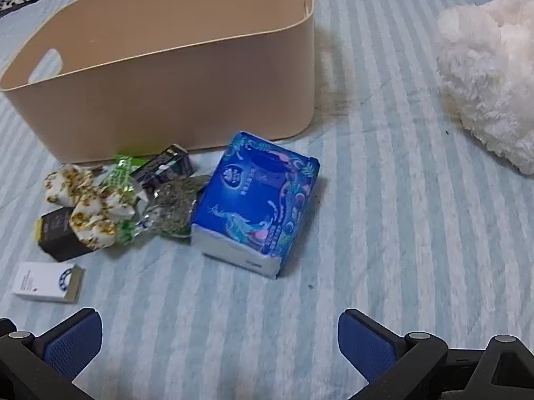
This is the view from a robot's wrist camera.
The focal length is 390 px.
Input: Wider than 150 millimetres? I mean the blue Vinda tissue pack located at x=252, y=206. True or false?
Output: False
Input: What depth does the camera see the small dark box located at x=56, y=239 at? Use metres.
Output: 0.300
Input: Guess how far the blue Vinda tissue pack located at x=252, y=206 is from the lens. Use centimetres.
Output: 26.5
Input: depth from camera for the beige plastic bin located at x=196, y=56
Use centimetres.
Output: 26.5
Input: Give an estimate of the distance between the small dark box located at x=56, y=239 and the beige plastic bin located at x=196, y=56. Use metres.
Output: 0.181
